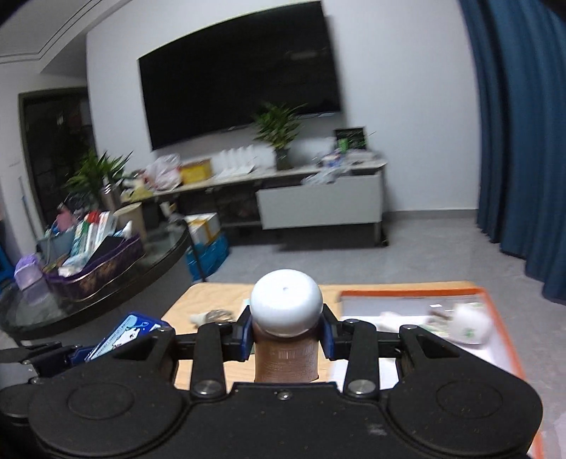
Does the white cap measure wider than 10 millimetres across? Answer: Yep
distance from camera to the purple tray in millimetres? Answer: The camera is 422 millimetres from the purple tray.
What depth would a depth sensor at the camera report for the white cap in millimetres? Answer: Its depth is about 101 millimetres.
